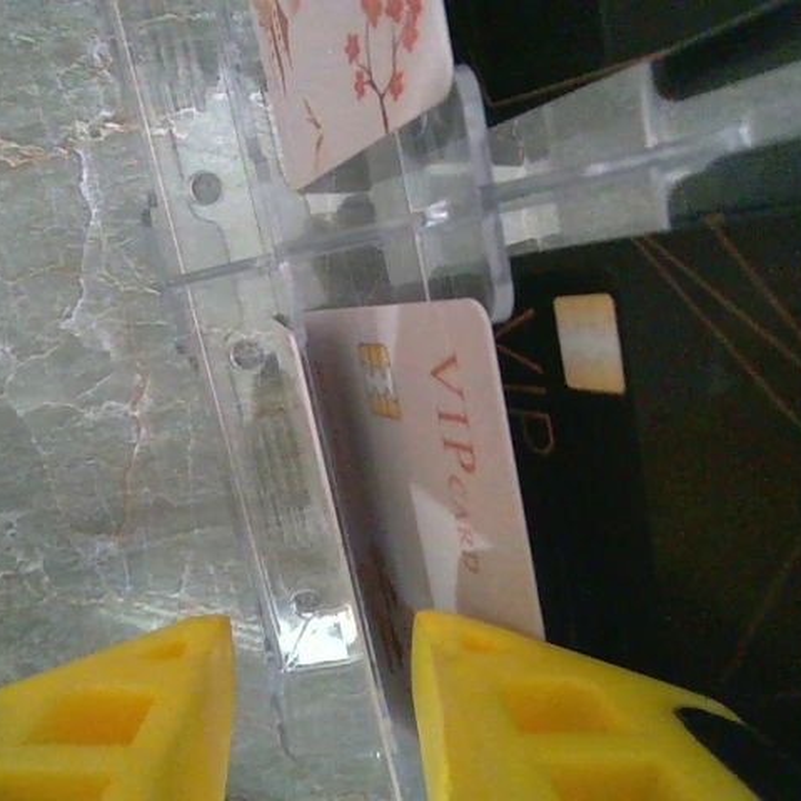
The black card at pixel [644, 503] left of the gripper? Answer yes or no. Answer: no
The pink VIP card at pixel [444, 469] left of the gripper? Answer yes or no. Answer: no
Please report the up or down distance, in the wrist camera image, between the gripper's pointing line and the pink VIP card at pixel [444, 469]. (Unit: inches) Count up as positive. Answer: +1.1
